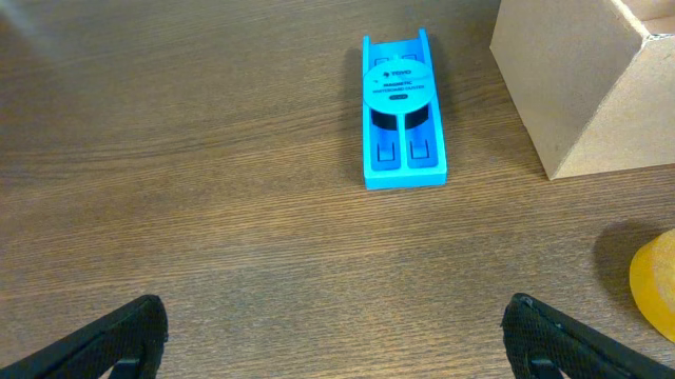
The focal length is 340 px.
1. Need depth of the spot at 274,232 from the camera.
23.0 centimetres.
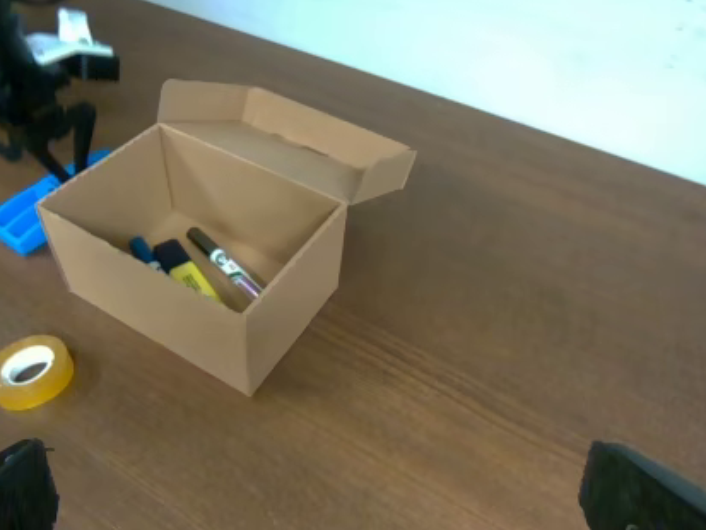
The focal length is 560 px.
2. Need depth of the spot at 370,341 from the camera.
46.6 centimetres.
